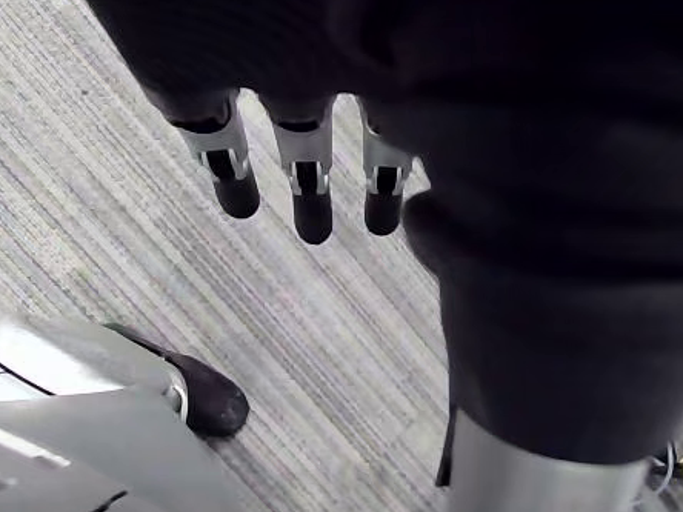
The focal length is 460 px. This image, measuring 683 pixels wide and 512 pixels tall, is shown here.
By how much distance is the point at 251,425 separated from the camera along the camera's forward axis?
21.02 inches

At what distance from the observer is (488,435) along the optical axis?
6.8 centimetres

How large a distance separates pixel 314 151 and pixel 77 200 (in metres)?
0.470

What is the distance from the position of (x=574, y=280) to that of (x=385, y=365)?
1.904 feet

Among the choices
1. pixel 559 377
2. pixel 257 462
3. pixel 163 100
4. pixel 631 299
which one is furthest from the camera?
pixel 257 462

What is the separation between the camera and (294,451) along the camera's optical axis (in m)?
0.543

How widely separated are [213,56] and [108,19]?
1.4 centimetres

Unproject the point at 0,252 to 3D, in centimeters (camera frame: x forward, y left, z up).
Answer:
(49.1, 34.4, 0.1)

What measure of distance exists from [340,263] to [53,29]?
41.0 cm

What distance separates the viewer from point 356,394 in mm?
580

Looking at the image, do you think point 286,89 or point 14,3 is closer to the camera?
point 286,89

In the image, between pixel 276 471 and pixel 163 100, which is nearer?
pixel 163 100

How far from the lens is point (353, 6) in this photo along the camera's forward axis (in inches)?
1.90

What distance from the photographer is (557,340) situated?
5.5cm

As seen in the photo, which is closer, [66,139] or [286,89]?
[286,89]

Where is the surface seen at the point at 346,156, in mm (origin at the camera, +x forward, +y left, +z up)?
(642, -7, 134)

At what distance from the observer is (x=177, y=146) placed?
0.566 m

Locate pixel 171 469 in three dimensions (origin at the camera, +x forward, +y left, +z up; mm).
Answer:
(176, 65, -82)

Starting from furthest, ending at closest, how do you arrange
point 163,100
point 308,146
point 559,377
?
point 308,146, point 163,100, point 559,377

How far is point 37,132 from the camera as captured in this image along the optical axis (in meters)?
0.521

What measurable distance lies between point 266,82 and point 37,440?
0.461 feet

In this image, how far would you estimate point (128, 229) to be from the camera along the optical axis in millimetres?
532
